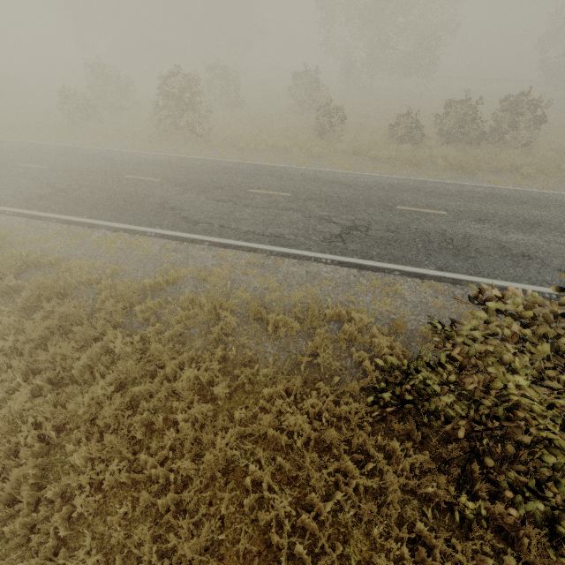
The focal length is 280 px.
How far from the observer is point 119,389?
18.3ft

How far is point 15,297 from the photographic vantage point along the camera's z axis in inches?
273

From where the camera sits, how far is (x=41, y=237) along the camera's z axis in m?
9.16

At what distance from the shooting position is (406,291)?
24.7 ft

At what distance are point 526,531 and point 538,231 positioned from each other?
30.1 feet

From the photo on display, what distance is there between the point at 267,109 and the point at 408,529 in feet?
91.7

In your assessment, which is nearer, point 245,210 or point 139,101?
point 245,210

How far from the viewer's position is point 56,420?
4645 mm

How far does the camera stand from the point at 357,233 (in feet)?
30.5

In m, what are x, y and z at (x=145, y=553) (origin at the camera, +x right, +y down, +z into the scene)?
(-1.73, 3.41, 3.56)

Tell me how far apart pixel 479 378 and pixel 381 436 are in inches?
91.1

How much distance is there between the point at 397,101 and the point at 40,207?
101 ft

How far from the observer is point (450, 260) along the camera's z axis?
827 cm

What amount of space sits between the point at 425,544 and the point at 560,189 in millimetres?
15903

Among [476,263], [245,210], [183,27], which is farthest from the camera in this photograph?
[183,27]

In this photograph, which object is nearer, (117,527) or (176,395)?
(117,527)

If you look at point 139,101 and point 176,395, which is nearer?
point 176,395

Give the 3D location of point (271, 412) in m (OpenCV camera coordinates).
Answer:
(-0.20, 2.34, 5.07)

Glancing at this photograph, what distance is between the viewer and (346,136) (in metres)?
18.5

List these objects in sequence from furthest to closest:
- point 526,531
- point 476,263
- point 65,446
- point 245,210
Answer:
point 245,210 > point 476,263 > point 65,446 > point 526,531

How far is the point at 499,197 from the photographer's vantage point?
454 inches
